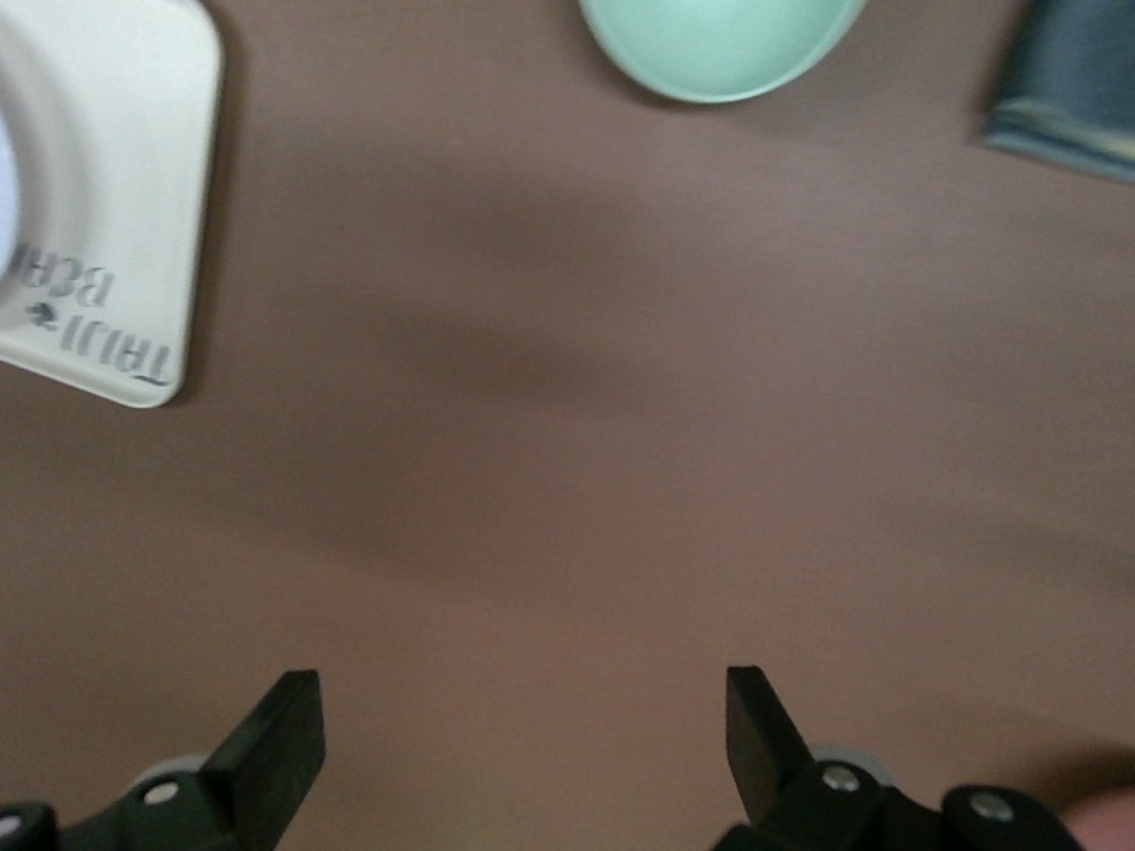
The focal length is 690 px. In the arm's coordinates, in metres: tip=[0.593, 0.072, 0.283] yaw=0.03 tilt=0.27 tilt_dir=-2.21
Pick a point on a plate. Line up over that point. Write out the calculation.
Plate: at (699, 52)
Spot straight below the gripper: (625, 380)
Error right in the picture ≈ 0.037 m
Error up in the picture ≈ 0.181 m
Picture right, in the arm's axes = (cos(yaw), sin(yaw)) = (cos(0.03), sin(0.03)) = (1.000, 0.030)
Picture up, in the arm's axes = (-sin(yaw), cos(yaw)) = (-0.030, 1.000)
Move = error right × picture right + error up × picture up = 0.037 × (1.000, 0.030) + 0.181 × (-0.030, 1.000) = (0.032, 0.182) m
New position = tip + move = (0.593, 0.072) + (0.032, 0.182) = (0.625, 0.254) m
Length of the move = √(0.032² + 0.182²) = 0.185 m
Already lined up (within 0.02 m)? 0.185 ≥ 0.02, so no
